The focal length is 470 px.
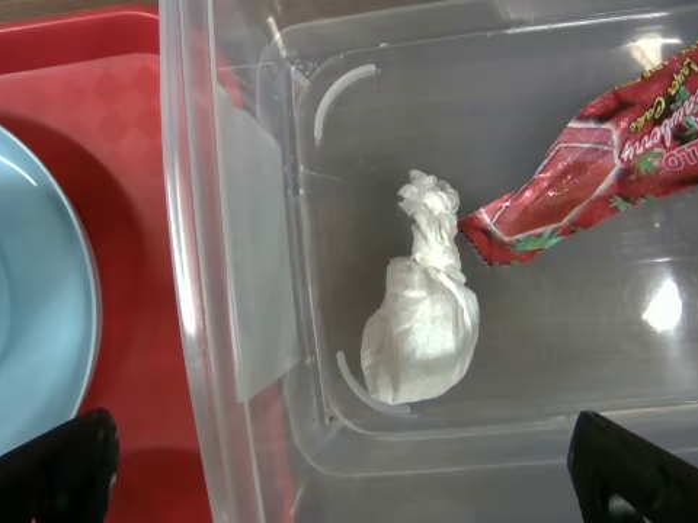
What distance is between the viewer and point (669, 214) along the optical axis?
0.642 ft

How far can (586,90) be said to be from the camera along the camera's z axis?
0.20 meters

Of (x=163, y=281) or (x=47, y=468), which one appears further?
(x=163, y=281)

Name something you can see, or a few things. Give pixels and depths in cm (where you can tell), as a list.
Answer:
- red foil wrapper (624, 138): 18.3 cm
- crumpled white tissue (423, 327): 16.2 cm
- clear plastic tub (231, 218)

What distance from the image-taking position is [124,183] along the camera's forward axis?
20.9 centimetres

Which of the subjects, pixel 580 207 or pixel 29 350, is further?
pixel 29 350

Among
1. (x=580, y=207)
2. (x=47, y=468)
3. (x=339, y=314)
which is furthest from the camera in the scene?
(x=339, y=314)

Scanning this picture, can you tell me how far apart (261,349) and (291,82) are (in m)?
0.12

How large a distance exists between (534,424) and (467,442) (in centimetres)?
2.9

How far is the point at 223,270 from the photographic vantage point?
0.370 feet

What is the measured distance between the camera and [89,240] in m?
0.21

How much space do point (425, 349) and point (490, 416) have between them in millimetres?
61

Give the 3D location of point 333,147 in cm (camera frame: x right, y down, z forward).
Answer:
(-0.7, -4.9, 20.4)

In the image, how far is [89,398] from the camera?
0.682ft

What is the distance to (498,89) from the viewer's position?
201mm

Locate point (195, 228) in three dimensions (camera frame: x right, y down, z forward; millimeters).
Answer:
(-35, -7, 106)

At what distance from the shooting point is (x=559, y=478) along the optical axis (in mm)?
196

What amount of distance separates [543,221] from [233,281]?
0.12 metres
